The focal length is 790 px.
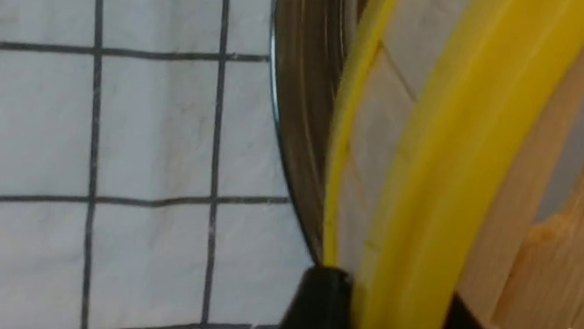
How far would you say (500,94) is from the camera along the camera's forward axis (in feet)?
0.210

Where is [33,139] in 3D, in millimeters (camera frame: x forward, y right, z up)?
(257, -81, 8)

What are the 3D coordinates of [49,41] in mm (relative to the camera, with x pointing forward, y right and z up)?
(251, -75, 38)

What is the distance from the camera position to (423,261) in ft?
0.236

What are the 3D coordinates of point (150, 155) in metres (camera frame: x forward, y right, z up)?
(0.266, -0.046, 0.003)

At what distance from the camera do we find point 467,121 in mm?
66

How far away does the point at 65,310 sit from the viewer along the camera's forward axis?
27.4 cm

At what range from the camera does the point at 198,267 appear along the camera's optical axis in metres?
0.282

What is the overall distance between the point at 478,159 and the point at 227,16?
20.4 cm

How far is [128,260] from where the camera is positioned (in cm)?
27.4

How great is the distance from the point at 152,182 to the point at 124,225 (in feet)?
0.056

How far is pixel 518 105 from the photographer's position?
0.064 metres

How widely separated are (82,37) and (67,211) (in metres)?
0.057

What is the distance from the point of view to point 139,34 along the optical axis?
256 millimetres

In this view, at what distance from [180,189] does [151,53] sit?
47 mm

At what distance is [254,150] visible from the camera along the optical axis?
275 millimetres

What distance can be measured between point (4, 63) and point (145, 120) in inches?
1.78
